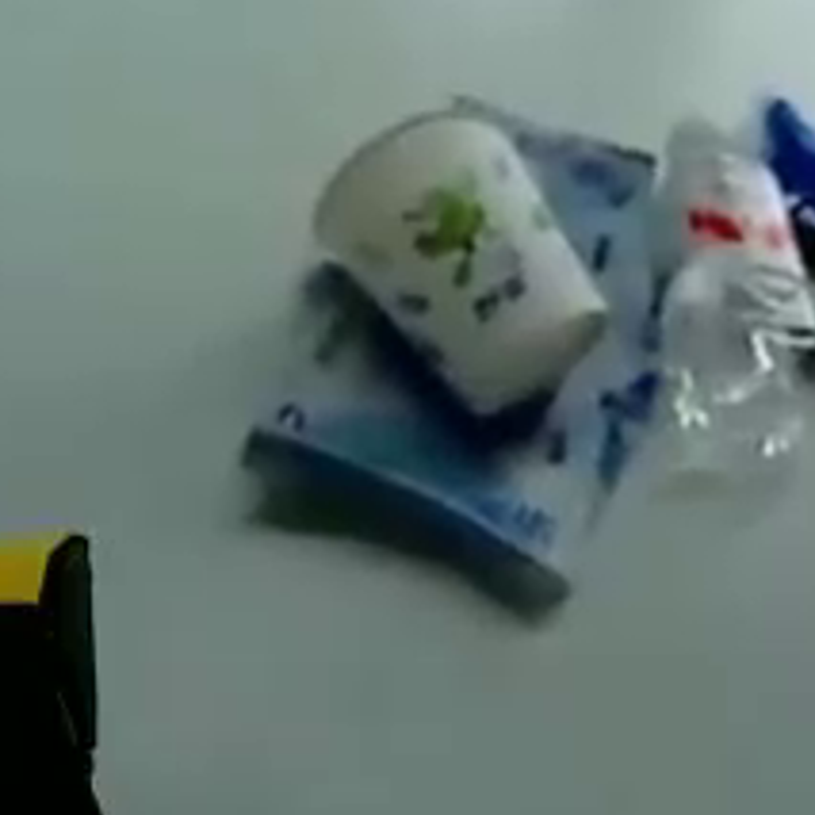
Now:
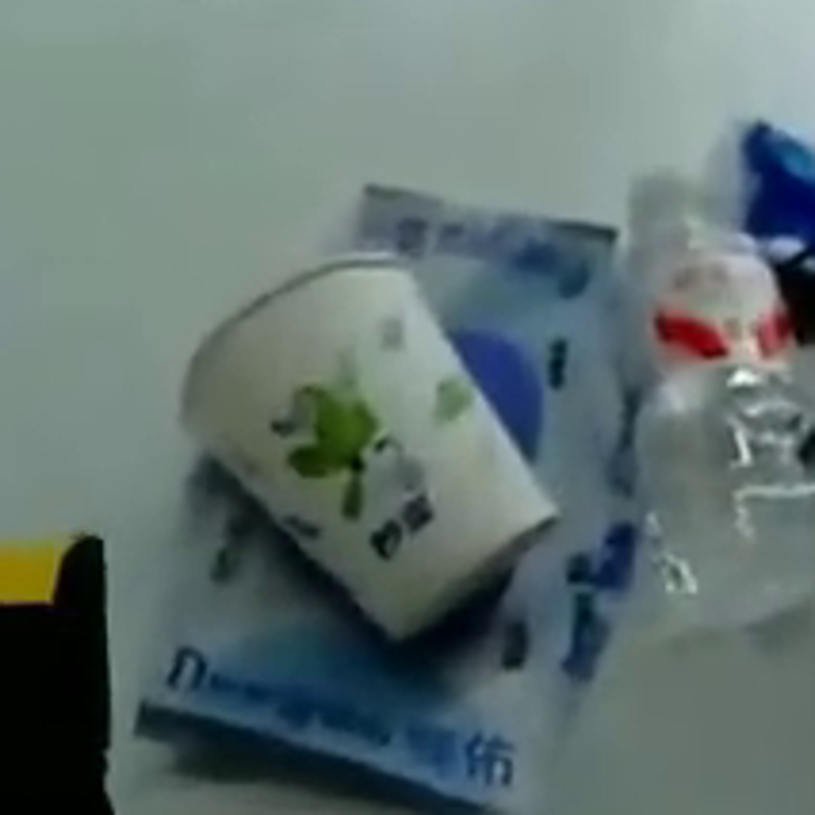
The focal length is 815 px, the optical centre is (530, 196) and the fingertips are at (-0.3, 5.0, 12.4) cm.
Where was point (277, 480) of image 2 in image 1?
[397, 264]
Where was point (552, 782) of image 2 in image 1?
[583, 556]
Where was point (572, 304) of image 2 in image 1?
[616, 211]
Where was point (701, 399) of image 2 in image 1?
[720, 290]
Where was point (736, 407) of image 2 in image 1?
[751, 281]
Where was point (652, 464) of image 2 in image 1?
[675, 334]
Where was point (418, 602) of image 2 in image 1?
[501, 371]
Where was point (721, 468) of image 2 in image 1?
[733, 349]
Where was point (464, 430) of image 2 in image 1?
[550, 240]
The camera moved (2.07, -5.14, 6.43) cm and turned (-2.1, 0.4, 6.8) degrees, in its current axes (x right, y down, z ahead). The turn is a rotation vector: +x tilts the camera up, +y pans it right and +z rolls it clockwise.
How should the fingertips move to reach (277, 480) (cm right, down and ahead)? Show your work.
Same point in image 1: (397, 264)
Lens distortion: too large to triangulate
Depth by eye: about 17.6 cm
Right of the camera: about -5.9 cm
Down from the camera: about 6.6 cm
Offset = (right, down, depth) - fingertips = (-5.9, 6.6, 17.6) - (-0.3, 5.0, 12.4) = (-5.6, 1.6, 5.2) cm
Between the fingers? no
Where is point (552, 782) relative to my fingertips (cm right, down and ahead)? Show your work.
Same point in image 1: (583, 556)
Lens distortion: too large to triangulate
Depth by eye: about 17.5 cm
Right of the camera: about 0.6 cm
Down from the camera: about 15.5 cm
Offset = (right, down, depth) - fingertips = (0.6, 15.5, 17.5) - (-0.3, 5.0, 12.4) = (0.9, 10.5, 5.1) cm
Between the fingers? no
